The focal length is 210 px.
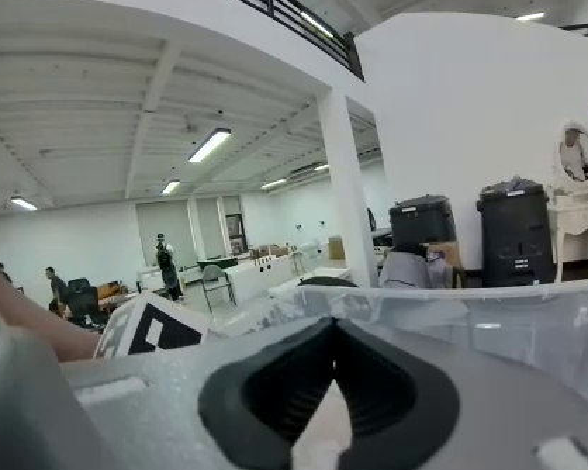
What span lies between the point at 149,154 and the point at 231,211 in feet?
8.807

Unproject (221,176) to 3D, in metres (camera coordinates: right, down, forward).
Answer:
(-1.777, -1.380, 5.016)

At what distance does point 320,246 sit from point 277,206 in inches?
64.34

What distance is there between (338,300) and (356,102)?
8.130 feet

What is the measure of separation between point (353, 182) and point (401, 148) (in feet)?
3.206

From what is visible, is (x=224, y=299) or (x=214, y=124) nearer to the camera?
(x=214, y=124)

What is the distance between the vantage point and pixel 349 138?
194.0 cm

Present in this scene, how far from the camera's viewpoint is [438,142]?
1.920m

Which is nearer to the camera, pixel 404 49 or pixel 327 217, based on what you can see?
pixel 404 49

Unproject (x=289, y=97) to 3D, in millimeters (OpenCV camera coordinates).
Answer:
(-109, -1671, 2321)

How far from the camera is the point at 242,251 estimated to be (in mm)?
5748

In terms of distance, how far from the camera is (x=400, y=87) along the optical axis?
6.815 ft

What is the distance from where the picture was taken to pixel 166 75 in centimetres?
132.0

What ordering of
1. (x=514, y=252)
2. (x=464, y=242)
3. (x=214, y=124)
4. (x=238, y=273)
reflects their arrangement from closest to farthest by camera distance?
(x=514, y=252) < (x=464, y=242) < (x=214, y=124) < (x=238, y=273)

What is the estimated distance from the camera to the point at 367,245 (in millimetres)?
1981

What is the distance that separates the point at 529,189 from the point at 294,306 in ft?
5.930

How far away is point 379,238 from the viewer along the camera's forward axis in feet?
10.439

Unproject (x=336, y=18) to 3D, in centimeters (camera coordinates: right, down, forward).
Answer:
(83.5, -541.7, 375.1)

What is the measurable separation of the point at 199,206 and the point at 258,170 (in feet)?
5.940

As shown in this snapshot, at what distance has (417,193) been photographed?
2.210m

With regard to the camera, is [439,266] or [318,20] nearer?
[439,266]

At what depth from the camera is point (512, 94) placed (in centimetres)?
120.7

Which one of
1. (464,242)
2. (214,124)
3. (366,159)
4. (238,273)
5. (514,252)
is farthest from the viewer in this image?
(366,159)
